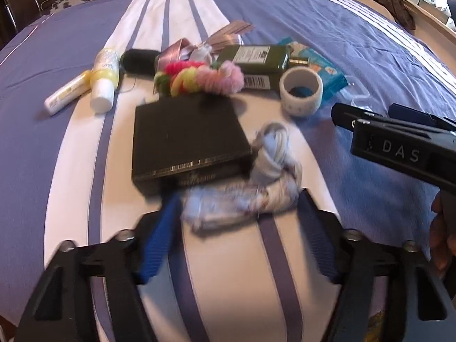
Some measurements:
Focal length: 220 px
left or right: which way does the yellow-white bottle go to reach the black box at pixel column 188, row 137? right
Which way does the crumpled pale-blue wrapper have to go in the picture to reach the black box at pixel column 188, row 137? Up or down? up
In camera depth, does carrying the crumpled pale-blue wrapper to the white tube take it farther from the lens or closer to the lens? farther
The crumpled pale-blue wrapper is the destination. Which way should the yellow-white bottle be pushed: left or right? right
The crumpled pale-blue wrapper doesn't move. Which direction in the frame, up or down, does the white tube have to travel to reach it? down
